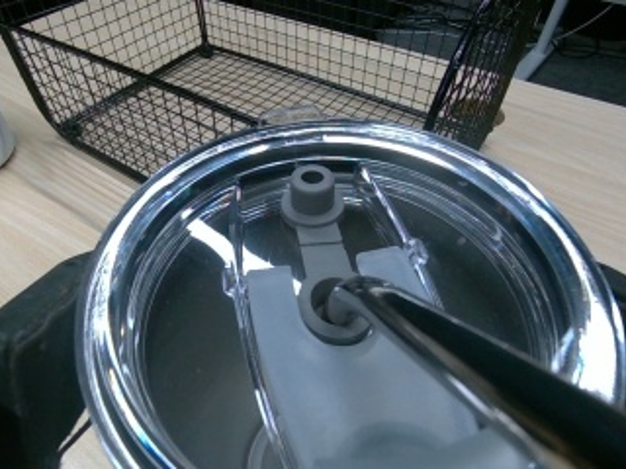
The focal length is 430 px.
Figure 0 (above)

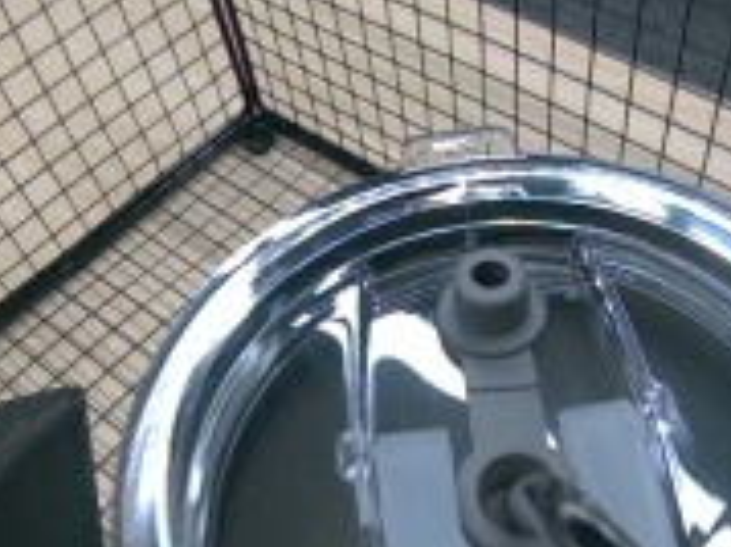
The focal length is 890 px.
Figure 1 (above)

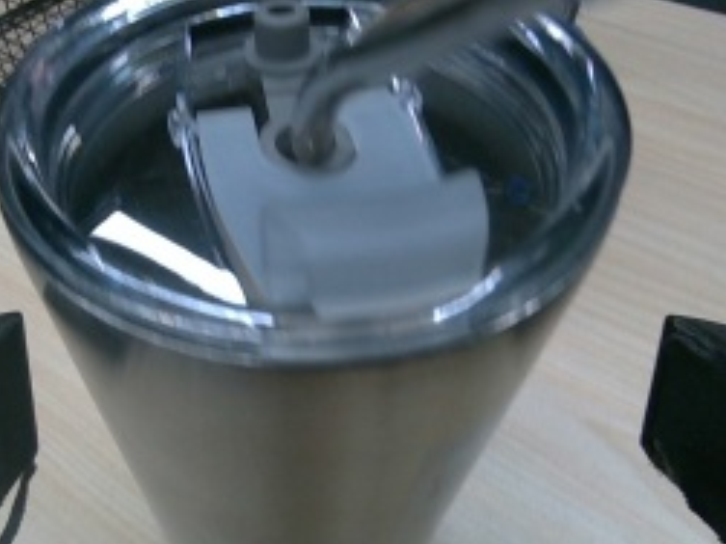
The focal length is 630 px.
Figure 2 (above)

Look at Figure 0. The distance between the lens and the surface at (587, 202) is 12.9 in.
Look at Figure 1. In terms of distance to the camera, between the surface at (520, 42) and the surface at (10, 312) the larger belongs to the surface at (520, 42).
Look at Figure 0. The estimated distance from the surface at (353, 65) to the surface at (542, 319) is 16.6 in.
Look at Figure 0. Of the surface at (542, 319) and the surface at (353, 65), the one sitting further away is the surface at (353, 65).
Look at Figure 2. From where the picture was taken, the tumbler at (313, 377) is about 3.3 in away.
